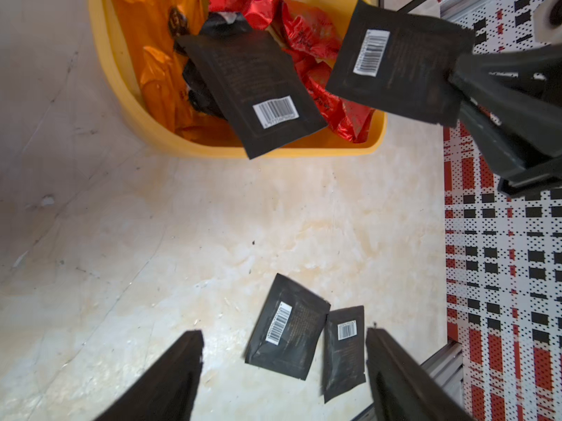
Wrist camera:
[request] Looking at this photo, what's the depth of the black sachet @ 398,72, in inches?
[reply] 6.6 in
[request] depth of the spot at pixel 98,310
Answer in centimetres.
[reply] 15.4 cm
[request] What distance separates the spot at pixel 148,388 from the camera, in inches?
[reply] 2.5 in
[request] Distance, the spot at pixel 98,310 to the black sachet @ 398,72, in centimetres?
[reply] 25.3 cm
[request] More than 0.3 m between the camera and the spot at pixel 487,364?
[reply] Yep
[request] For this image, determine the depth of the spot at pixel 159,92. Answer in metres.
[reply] 0.166 m
